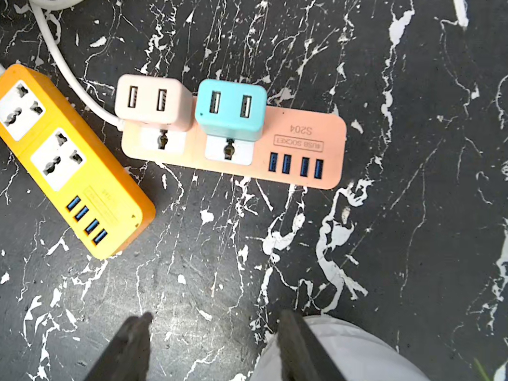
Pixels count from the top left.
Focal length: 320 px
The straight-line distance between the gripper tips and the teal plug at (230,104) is 4.6 in.
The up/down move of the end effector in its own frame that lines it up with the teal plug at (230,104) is 1.0 in up.
